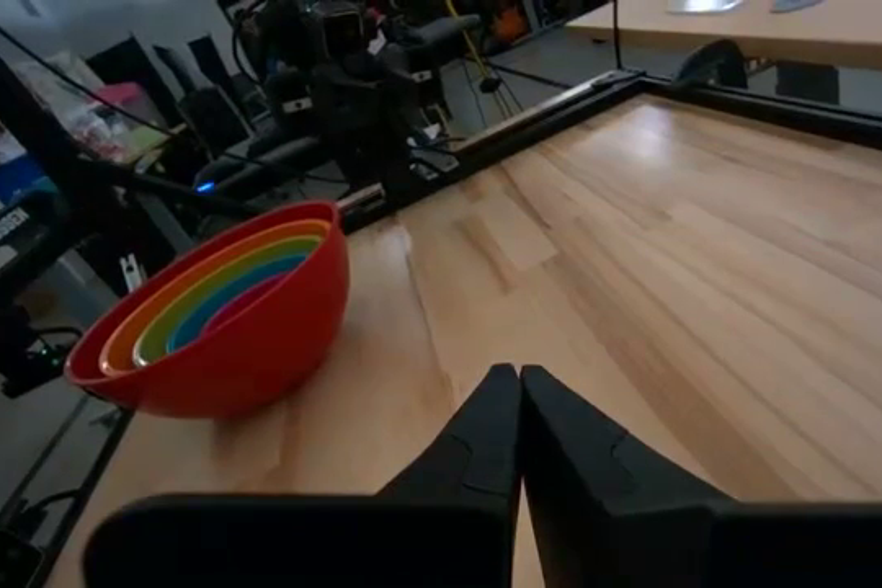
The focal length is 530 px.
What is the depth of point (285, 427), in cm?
42.9
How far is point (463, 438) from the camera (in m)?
0.07
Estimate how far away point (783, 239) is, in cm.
37.4
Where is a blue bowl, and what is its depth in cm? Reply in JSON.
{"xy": [218, 296], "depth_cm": 55.4}
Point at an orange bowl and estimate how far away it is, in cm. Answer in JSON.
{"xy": [115, 356], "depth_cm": 46.2}
